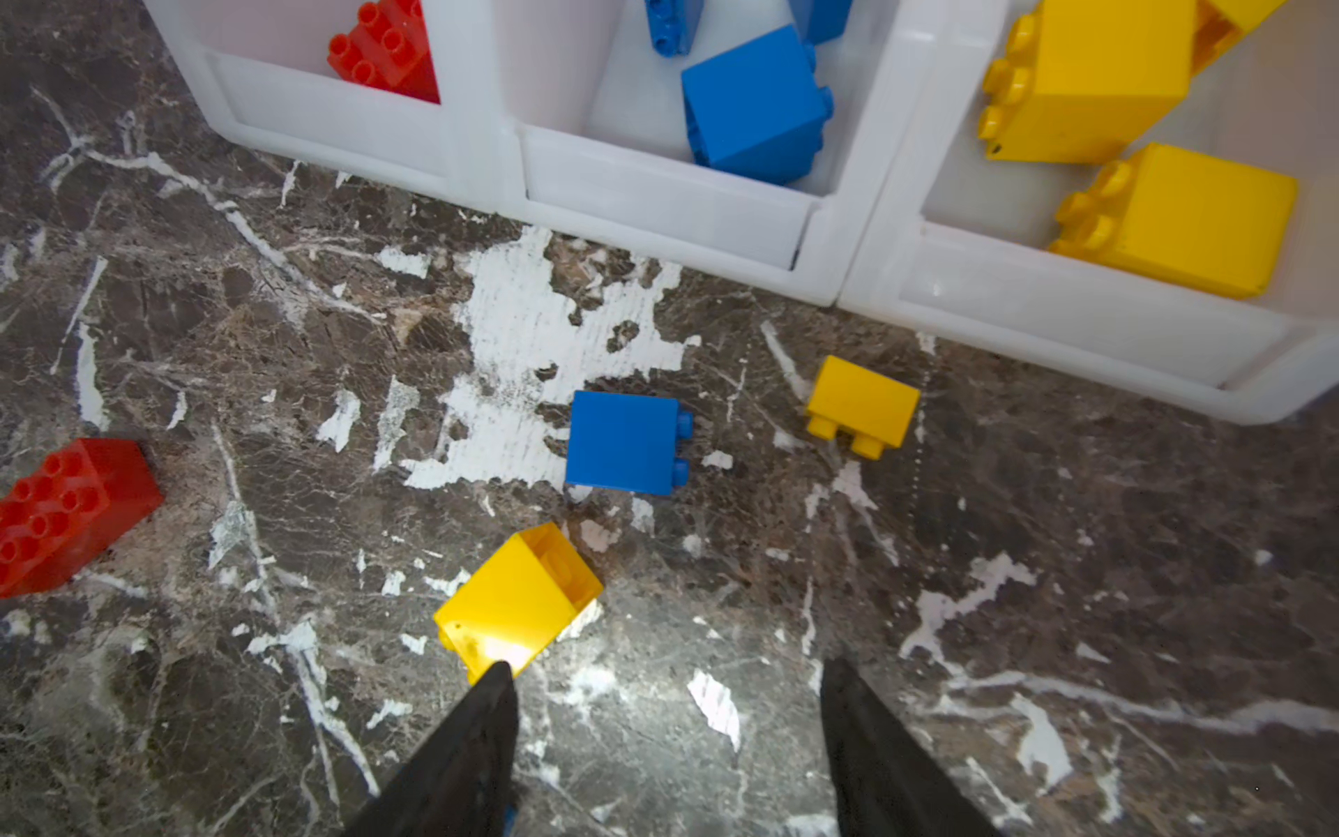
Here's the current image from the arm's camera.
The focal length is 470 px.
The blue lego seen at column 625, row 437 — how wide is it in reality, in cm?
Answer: roughly 3.8 cm
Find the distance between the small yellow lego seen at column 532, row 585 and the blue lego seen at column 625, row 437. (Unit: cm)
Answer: roughly 5.4 cm
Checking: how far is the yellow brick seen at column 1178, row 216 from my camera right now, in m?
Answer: roughly 0.131 m
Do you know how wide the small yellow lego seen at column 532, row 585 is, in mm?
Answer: roughly 31 mm
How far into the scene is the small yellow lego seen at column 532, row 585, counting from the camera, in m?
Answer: roughly 0.149 m
